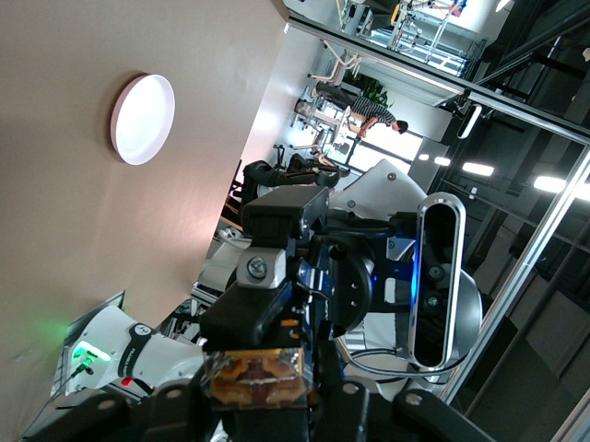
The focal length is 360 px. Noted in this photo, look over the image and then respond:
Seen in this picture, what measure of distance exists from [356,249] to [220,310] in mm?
118

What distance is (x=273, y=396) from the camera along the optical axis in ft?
0.36

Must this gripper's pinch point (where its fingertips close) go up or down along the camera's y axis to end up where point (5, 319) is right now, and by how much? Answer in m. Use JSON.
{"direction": "down", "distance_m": 0.097}

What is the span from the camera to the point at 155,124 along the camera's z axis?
77.1cm

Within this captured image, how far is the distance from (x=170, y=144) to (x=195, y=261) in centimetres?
67.5

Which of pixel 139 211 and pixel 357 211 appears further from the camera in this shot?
pixel 139 211

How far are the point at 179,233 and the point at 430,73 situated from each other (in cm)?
97.3

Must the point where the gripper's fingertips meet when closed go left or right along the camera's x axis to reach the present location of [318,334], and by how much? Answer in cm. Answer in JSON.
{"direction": "right", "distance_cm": 2.0}

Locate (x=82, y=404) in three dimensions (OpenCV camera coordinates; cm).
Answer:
(-6.7, 5.6, 11.0)

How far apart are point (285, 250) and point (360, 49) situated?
4.047 feet

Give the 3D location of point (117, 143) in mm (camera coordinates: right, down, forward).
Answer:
(-341, -155, 672)

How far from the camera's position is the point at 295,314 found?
0.13 m

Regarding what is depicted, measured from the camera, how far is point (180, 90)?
822 millimetres

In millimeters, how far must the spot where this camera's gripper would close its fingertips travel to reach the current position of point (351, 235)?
91

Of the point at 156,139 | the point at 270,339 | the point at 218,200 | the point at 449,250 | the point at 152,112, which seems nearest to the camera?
the point at 270,339

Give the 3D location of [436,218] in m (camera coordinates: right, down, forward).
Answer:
(0.084, -0.004, 0.216)

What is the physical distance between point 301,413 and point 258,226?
0.07 m

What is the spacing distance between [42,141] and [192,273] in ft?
3.30

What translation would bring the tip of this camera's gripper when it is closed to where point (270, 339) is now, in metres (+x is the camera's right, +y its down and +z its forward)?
(0.001, -0.025, -0.048)

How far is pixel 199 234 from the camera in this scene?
1.37 m

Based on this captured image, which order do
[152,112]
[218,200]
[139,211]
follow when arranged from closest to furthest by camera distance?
[152,112]
[139,211]
[218,200]

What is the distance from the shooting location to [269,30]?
3.912ft

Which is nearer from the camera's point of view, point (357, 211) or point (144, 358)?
point (357, 211)

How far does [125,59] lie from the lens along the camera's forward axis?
0.62m

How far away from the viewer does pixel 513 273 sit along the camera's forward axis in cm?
129.6

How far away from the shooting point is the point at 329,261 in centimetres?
20.6

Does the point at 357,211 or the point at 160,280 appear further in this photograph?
the point at 160,280
